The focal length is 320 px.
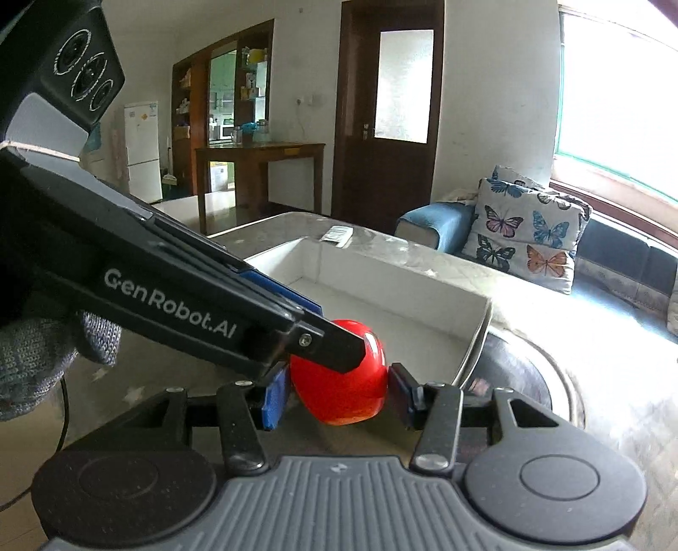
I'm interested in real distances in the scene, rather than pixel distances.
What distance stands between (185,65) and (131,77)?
77.5cm

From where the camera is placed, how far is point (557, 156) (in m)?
1.804

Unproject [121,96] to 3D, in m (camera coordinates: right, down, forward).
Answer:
(-2.851, -2.578, 2.774)

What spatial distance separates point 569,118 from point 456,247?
65.37 inches

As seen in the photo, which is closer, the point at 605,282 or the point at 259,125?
the point at 605,282

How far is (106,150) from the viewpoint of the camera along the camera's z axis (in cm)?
296.5

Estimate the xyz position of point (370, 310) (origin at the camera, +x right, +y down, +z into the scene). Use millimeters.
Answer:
(42, 24, 418)

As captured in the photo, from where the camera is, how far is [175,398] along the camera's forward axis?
0.081m

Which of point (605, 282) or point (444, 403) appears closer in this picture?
point (444, 403)

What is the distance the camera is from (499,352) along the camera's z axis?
1.189ft

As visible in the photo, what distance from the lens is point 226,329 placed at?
0.090 meters

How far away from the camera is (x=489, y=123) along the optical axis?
5.195 ft

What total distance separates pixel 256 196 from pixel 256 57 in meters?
1.484

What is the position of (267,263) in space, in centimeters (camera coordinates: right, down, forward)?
(-9.5, -3.9, 40.9)

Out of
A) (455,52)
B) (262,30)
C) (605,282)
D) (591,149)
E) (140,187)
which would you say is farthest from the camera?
(140,187)

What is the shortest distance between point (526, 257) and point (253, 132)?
91.22 inches

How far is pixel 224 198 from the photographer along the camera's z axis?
12.174ft

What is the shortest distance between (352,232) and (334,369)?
60.5 cm

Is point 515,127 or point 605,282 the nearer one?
point 605,282

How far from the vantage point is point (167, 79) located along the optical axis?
3.212 meters

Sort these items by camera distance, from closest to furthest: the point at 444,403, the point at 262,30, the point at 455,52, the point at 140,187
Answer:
the point at 444,403 → the point at 455,52 → the point at 262,30 → the point at 140,187

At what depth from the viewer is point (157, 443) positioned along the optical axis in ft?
0.180

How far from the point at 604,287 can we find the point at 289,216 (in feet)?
5.554
